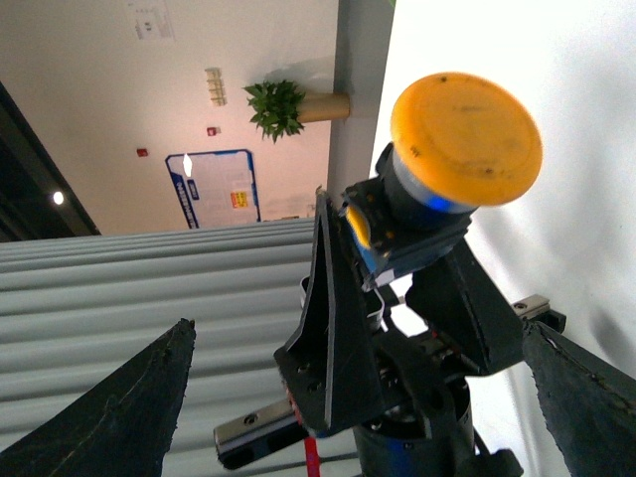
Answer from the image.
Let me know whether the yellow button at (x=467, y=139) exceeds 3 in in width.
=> no
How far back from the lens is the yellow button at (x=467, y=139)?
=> roughly 8.9 cm
